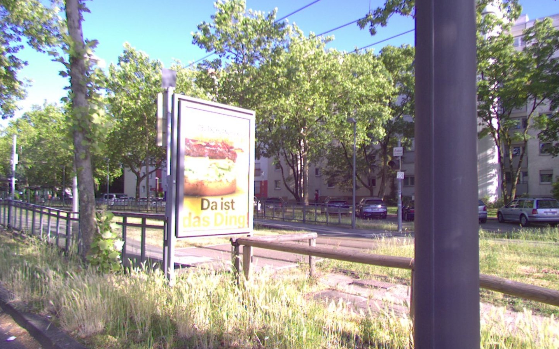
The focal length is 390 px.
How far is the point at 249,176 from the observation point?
6.27m

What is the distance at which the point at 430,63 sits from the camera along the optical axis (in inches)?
76.9

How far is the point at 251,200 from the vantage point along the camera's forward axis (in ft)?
20.5

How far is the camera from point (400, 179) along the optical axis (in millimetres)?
45883

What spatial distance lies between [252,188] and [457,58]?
4613mm

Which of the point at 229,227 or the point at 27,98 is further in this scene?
the point at 27,98

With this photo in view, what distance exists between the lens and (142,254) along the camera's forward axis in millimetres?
9092

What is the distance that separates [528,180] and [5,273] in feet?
140

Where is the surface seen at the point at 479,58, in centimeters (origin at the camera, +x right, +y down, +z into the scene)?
(100, -56, 190)

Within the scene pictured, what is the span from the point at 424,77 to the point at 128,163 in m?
55.4

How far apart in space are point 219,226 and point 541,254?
7.78m

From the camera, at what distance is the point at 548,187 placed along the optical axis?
118 ft

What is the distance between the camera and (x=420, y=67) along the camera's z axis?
205 centimetres

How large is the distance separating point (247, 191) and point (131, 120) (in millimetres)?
32254

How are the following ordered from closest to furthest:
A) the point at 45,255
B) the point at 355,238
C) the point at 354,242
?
1. the point at 45,255
2. the point at 354,242
3. the point at 355,238

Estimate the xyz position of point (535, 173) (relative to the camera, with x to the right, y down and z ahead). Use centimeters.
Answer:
(2532, -8, 3681)

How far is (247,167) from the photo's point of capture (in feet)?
20.6

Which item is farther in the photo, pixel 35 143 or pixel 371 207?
pixel 35 143

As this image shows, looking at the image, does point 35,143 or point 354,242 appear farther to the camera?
point 35,143

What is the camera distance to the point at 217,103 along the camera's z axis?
5904 mm

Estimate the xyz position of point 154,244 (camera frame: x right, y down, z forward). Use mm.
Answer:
(-3471, 1899, 10965)

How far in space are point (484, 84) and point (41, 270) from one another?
25.5ft

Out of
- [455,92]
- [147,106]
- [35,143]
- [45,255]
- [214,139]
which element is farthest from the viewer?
[35,143]
